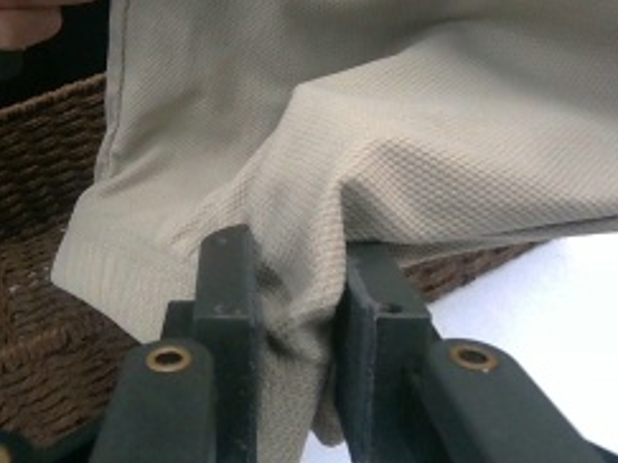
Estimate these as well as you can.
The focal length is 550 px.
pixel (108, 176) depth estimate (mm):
165
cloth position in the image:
(464, 113)
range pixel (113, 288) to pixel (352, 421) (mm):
81
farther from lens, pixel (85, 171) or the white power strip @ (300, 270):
not visible
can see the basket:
yes
